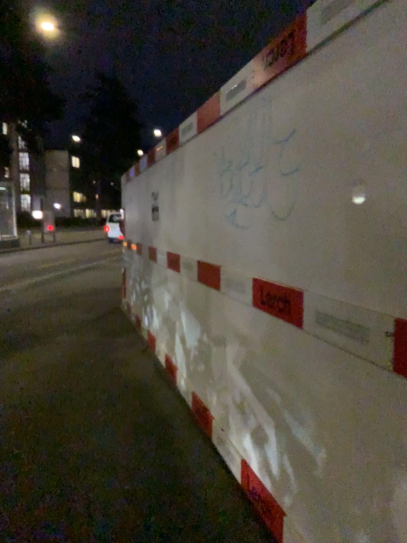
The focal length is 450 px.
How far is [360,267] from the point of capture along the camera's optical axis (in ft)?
4.54

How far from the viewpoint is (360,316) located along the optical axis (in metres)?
1.37

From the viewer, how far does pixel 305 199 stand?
1705mm

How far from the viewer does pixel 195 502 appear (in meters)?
2.27

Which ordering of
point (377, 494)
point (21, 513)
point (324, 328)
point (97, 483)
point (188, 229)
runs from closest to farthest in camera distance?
point (377, 494) < point (324, 328) < point (21, 513) < point (97, 483) < point (188, 229)

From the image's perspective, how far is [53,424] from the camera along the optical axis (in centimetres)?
311

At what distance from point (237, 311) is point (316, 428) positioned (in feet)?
2.95

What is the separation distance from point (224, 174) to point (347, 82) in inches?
48.2

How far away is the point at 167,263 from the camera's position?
4133mm

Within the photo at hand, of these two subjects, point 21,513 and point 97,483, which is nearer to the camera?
point 21,513

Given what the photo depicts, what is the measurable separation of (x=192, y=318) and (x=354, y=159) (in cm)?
219

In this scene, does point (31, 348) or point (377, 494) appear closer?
point (377, 494)

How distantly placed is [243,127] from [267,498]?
69.9 inches

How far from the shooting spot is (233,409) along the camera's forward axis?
2568 mm

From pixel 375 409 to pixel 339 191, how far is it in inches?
26.9

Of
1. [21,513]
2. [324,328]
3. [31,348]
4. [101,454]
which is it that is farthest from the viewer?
[31,348]

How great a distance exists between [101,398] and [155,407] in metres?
0.46

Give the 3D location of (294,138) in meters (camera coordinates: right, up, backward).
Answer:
(0.36, 0.49, -1.76)

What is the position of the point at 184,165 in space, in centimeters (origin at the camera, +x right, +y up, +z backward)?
(-14, 77, -351)

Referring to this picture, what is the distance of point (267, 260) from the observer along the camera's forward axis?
6.84 feet

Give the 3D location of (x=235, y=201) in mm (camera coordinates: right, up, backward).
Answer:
(176, 345, -2455)

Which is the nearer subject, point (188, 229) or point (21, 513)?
point (21, 513)

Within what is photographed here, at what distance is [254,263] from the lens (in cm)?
223
